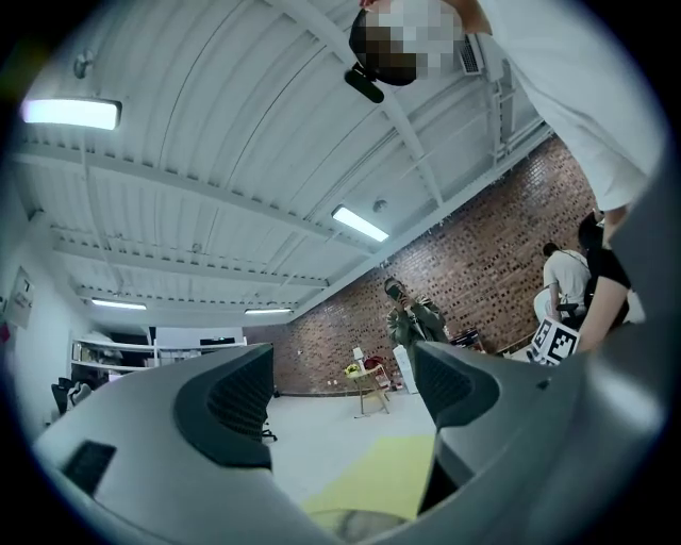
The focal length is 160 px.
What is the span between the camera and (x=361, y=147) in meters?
1.45

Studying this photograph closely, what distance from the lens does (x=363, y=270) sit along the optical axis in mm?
3258

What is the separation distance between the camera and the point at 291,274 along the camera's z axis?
10.246ft

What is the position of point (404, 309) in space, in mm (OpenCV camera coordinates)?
(469, 298, 1141)

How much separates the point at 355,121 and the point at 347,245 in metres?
1.72

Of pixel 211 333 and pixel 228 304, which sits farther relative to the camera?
pixel 211 333

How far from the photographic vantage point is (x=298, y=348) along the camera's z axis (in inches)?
167.23

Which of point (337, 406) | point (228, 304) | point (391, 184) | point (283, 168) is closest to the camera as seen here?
point (283, 168)

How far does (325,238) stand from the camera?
2303 millimetres

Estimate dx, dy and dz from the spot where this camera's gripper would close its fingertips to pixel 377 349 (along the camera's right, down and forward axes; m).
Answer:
(0.653, 1.463, 2.707)

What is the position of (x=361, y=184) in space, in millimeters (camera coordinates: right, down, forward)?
(240, -1075, 1885)

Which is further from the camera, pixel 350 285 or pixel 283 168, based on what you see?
pixel 350 285

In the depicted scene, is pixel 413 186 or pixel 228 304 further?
pixel 228 304

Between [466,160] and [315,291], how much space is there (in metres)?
4.16

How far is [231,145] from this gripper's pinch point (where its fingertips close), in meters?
1.73

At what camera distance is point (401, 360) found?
2327mm

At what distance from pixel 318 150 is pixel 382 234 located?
55.34 inches

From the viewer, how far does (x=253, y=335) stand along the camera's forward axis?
6.09m

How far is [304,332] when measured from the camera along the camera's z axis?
4158 millimetres

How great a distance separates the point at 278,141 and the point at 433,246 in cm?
259.5

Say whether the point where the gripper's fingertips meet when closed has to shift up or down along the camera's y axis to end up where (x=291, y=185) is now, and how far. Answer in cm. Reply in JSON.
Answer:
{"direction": "up", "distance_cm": 96.8}

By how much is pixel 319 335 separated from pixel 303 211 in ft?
9.90

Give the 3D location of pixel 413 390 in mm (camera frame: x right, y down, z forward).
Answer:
(1123, 1907, 2065)

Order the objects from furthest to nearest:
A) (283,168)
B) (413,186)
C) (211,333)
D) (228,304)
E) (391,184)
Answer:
(211,333) → (228,304) → (413,186) → (391,184) → (283,168)

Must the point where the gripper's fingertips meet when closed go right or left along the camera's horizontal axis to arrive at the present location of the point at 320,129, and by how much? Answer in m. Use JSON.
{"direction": "left", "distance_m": 0.202}

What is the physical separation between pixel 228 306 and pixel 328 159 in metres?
3.63

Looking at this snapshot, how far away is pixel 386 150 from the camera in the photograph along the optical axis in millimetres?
1546
